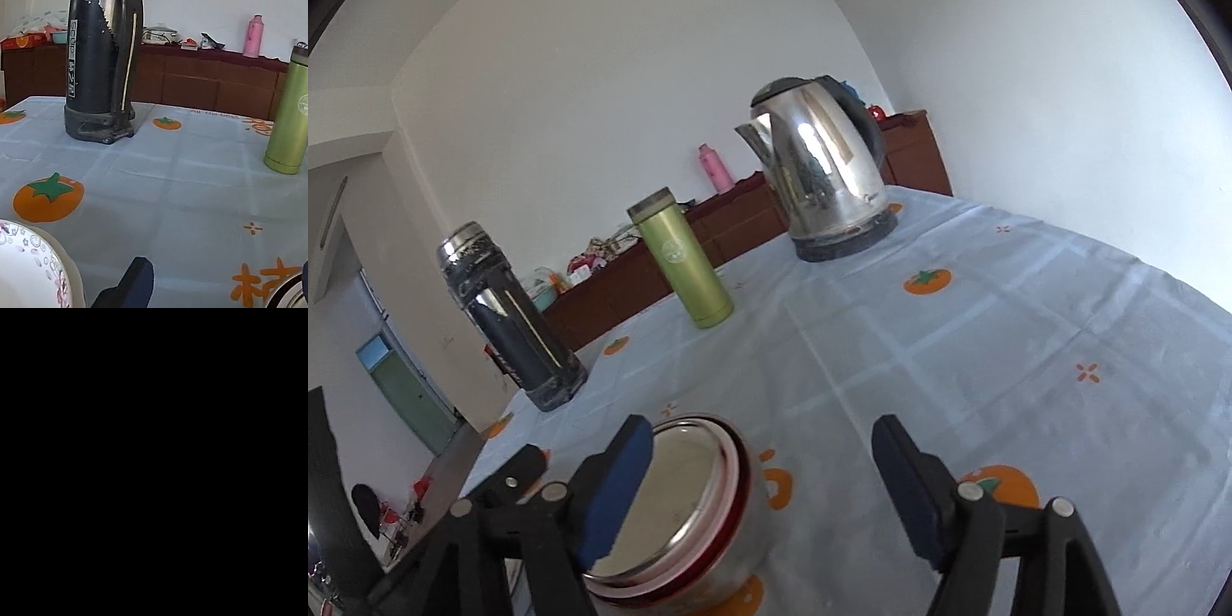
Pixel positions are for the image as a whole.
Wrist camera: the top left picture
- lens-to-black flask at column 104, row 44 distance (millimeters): 390
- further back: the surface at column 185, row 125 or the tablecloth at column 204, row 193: surface at column 185, row 125
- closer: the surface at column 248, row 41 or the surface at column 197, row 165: surface at column 197, row 165
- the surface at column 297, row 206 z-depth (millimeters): 313
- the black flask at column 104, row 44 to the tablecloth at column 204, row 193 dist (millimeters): 251
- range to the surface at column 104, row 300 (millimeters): 87
